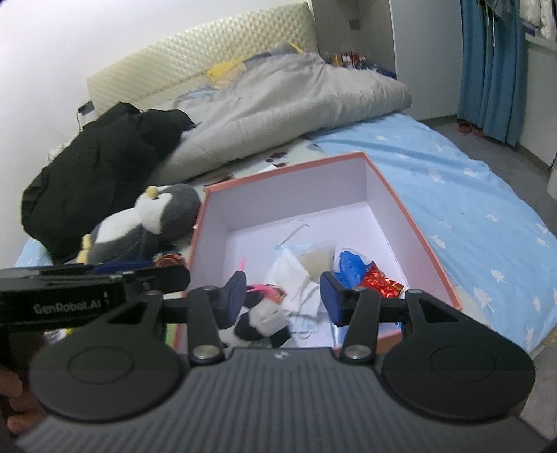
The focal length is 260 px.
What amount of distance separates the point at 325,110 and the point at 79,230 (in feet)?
2.668

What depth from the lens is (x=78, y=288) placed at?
91 mm

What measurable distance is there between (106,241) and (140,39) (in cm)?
183.8

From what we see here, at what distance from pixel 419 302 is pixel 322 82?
1.123 metres

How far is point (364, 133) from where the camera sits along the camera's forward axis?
0.752 meters

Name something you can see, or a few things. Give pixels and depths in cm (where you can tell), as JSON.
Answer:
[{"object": "blue bag", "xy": [348, 265], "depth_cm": 36.1}, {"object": "bed", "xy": [470, 195], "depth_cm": 46.3}, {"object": "rumpled duvet", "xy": [279, 104]}, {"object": "open pink box", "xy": [411, 224], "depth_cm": 30.7}]

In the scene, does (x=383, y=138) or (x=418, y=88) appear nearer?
(x=383, y=138)

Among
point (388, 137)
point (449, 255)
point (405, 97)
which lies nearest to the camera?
point (449, 255)

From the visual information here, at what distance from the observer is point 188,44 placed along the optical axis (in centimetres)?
148.6

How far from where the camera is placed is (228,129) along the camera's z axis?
26.65 inches

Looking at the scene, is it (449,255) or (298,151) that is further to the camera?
(298,151)

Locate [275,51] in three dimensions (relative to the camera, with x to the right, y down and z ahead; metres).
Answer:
(-0.044, -0.941, 1.269)

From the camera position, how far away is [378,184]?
1.358 ft

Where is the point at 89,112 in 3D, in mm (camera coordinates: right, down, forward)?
(-1627, -874, 1590)

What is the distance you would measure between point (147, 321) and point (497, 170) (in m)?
1.980

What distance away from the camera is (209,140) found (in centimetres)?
66.6

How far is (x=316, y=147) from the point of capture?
2.428 feet

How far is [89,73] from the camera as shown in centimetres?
141.3
